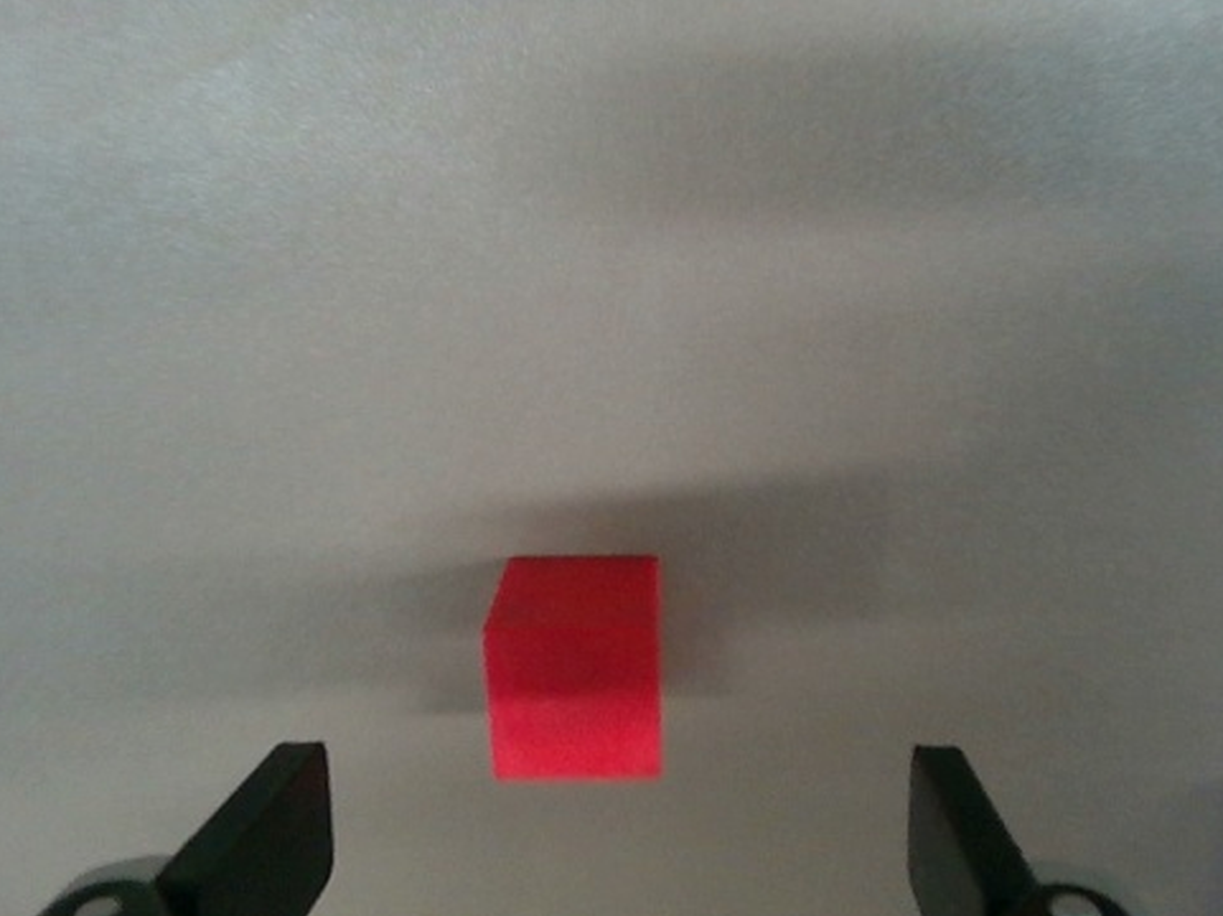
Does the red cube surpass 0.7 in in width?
yes

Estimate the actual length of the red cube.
roughly 1.9 in

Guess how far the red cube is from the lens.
roughly 7.4 in

